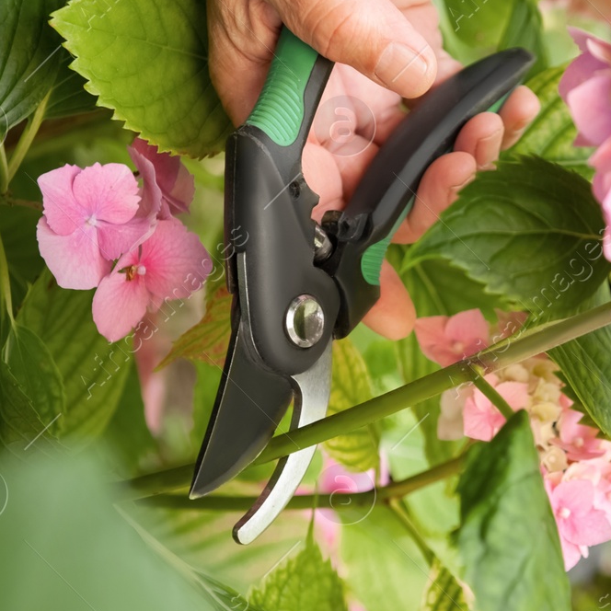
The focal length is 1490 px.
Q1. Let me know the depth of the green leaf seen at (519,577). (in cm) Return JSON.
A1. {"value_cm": 39.4}

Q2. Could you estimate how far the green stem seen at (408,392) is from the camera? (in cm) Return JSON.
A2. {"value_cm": 40.7}

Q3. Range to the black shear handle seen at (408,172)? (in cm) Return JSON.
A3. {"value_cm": 46.5}

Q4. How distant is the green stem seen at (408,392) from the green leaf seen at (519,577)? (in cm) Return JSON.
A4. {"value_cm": 5.9}

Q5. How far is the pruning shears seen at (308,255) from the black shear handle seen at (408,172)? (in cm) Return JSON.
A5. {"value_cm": 5.4}

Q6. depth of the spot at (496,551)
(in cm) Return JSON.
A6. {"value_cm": 39.3}

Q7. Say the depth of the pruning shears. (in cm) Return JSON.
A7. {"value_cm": 42.5}

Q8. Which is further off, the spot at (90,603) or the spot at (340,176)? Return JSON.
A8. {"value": "spot at (340,176)"}

